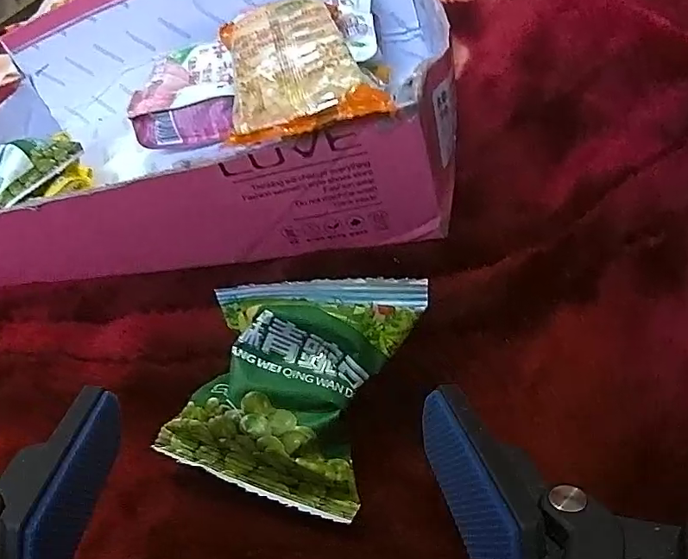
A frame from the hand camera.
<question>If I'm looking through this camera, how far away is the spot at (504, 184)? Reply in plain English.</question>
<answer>The spot at (504, 184) is at a depth of 0.182 m.</answer>
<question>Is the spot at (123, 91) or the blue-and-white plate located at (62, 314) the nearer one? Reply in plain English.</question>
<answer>The camera can't see the blue-and-white plate from here.</answer>
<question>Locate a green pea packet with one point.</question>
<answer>(282, 409)</answer>
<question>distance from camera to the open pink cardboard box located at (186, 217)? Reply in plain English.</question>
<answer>By my estimate, the open pink cardboard box located at (186, 217) is 0.174 m from the camera.</answer>
